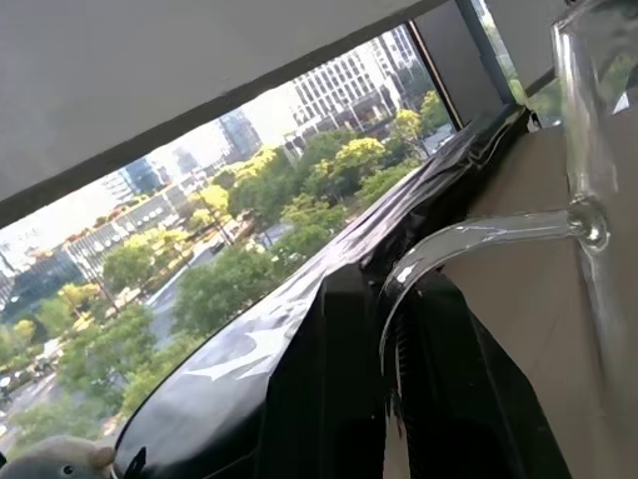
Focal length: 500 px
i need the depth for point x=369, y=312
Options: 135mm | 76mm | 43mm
76mm
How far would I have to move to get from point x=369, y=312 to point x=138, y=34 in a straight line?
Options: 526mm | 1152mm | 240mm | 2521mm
526mm
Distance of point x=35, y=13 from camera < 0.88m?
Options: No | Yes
Yes
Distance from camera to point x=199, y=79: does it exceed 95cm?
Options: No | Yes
No
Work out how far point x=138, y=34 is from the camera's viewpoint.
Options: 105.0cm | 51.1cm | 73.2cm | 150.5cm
51.1cm
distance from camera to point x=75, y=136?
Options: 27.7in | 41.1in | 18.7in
18.7in
